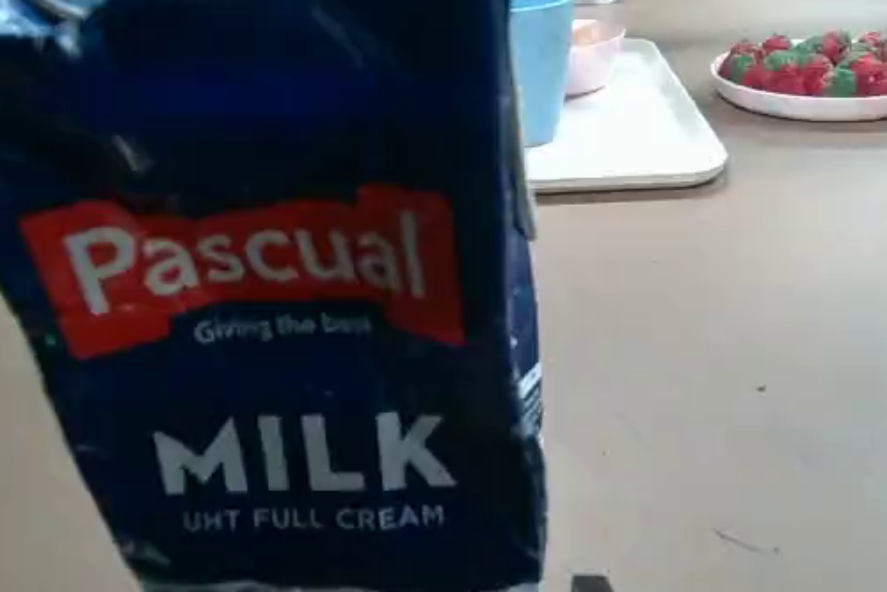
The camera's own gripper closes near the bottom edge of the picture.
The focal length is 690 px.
Determine if the toppled milk carton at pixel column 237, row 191 is positioned left of the end effector.
(A) Yes
(B) No
-> A
Up or down, going by the wrist camera, to point the end effector at the toppled milk carton?
(A) down
(B) up
-> B
